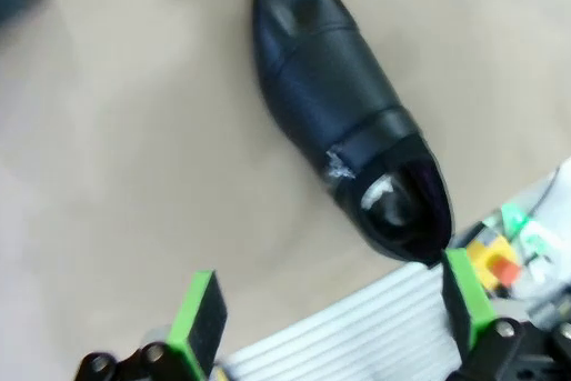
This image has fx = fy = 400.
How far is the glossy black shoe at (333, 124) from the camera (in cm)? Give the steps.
Actual span ≈ 8.4 cm
Endpoints: (297, 146), (393, 89)
Span in the image = √((393 - 297)² + (146 - 89)²) = 112 px
Distance = focal length × actual span / span in the image = 400 × 8.4 / 112 = 30.0 cm
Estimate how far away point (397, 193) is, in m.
0.313
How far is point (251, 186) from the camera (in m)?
0.344
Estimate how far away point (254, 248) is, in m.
0.362
